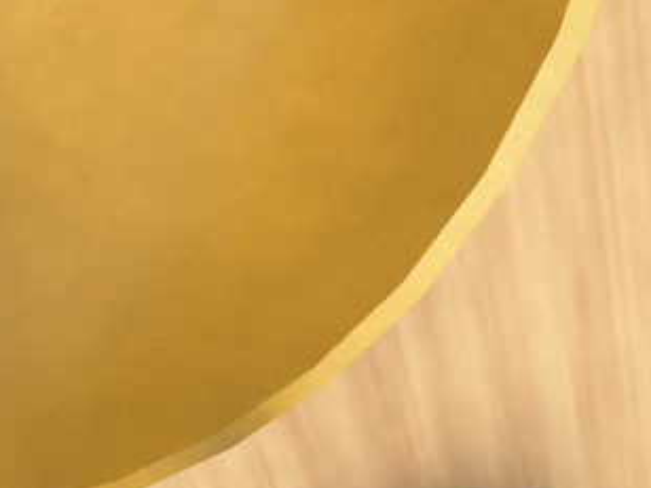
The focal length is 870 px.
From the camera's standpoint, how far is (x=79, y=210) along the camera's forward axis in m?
0.13

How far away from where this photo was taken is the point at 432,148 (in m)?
0.10

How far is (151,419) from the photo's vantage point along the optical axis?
0.381 feet

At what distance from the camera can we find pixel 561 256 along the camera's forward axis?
0.16 meters

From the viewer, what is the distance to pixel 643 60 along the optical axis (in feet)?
0.49

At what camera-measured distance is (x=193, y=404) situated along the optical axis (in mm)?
115

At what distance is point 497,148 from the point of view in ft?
0.32

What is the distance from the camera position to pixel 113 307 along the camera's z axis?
127 mm

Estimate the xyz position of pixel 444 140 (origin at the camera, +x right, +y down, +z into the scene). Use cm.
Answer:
(1.4, -1.2, 10.4)

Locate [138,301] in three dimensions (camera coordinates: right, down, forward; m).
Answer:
(-0.028, 0.009, 0.126)
